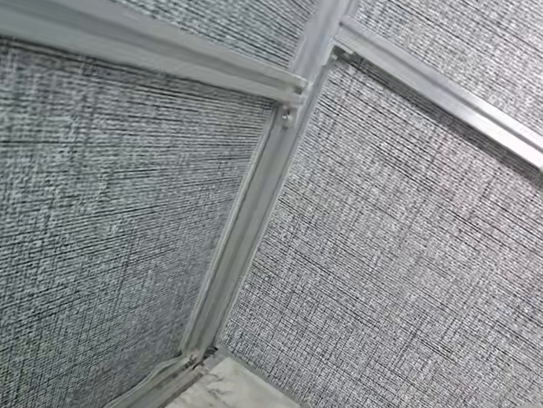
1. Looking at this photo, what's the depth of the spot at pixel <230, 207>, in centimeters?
57.7 cm
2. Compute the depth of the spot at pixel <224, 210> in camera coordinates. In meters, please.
0.570 m
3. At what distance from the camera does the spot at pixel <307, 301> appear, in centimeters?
59.8 cm
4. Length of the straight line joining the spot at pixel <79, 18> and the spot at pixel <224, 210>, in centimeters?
31.2 cm
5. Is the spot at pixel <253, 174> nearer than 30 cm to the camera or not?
no
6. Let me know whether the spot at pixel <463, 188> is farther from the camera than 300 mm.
yes
